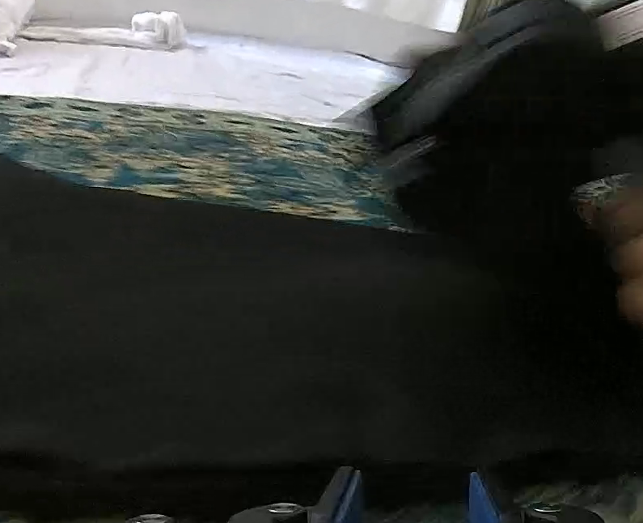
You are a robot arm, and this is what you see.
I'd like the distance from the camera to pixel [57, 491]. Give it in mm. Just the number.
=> 153
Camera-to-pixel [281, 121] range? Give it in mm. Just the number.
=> 713
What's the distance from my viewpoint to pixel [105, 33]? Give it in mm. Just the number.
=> 1219
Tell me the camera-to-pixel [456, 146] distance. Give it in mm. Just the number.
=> 197
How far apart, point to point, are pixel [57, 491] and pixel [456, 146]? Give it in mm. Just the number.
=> 165
